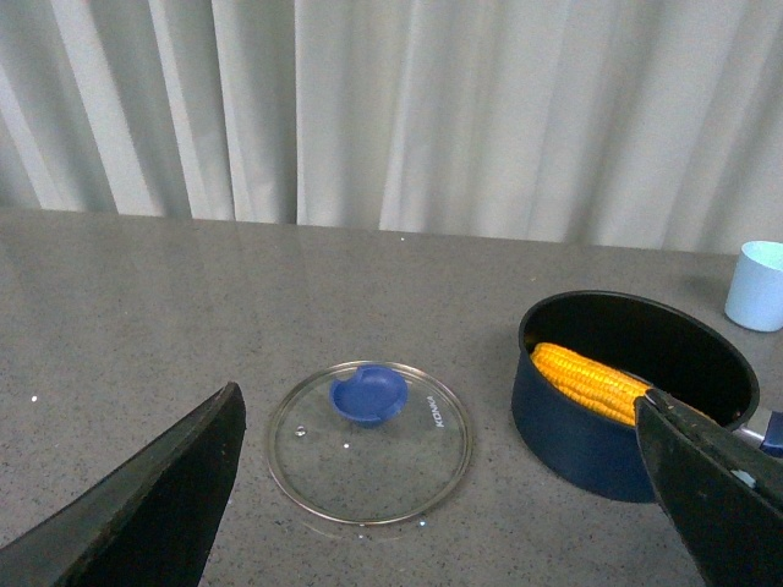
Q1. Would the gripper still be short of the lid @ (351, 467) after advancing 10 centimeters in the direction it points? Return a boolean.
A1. true

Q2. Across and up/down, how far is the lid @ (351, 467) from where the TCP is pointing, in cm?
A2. left by 3.9 centimeters; down by 23.3 centimeters

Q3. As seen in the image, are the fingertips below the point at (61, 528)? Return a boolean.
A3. false

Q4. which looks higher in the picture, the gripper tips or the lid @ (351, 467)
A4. the gripper tips

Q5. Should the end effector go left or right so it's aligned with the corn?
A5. right

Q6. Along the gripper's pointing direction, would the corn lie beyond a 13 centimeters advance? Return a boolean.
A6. true

